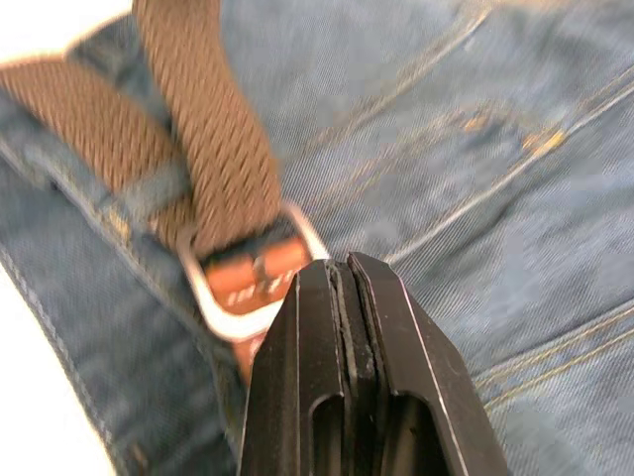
In the depth comparison of the buckle at column 247, row 283 and the spot at column 89, row 223, the closer one is the buckle at column 247, row 283.
Seen from the camera, the spot at column 324, row 203 lies at a depth of 0.15 metres.
Seen from the camera, the spot at column 537, row 303 lies at a depth of 0.13 metres.
The distance between the lens and the spot at column 521, row 267 is 0.14 metres.
The distance between the lens and the spot at column 575, row 149 is 0.16 metres.
